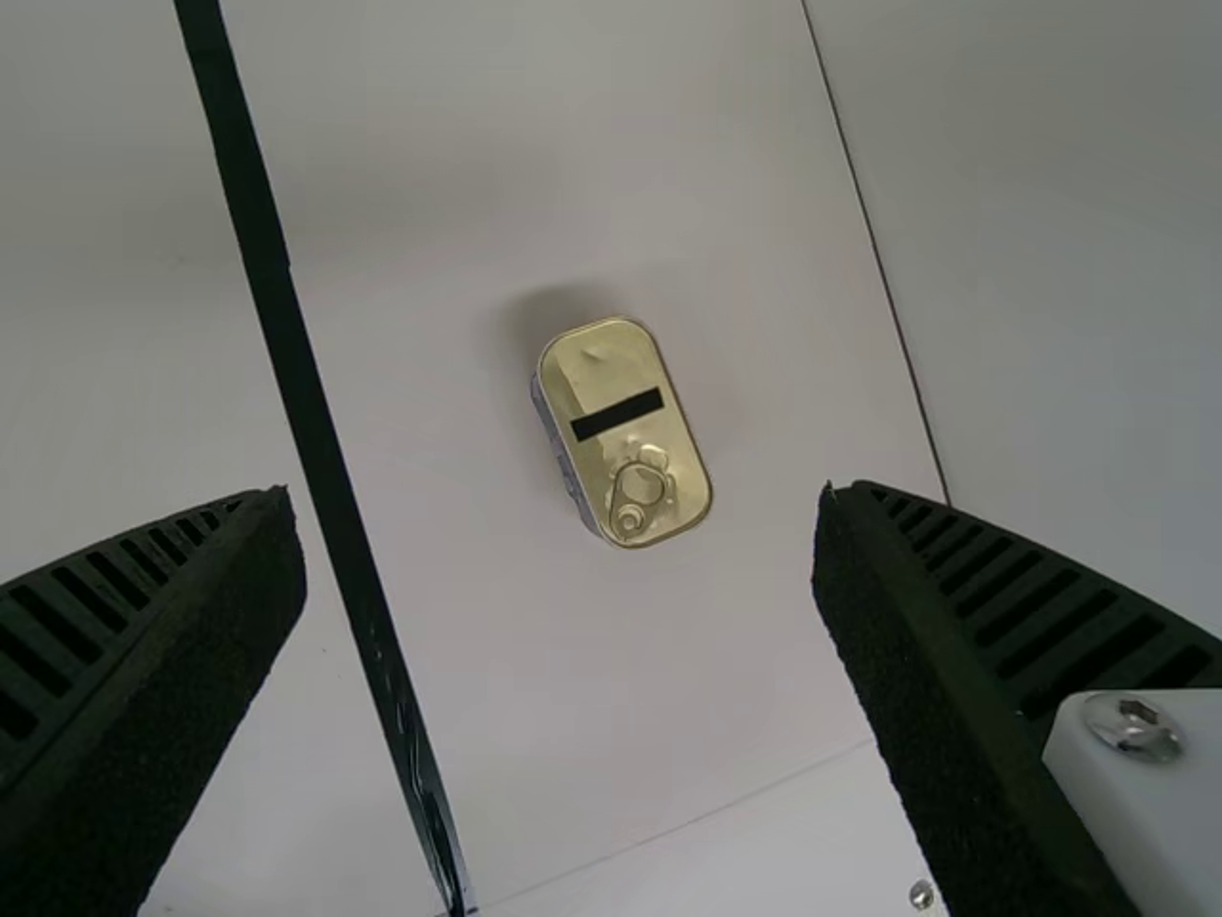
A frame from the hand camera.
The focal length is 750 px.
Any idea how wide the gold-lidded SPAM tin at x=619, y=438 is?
It's about 6.0cm across.
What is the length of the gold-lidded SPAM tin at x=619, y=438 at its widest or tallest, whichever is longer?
I make the gold-lidded SPAM tin at x=619, y=438 about 10.1cm.
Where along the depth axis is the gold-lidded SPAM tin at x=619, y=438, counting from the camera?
Roughly 33.0cm.
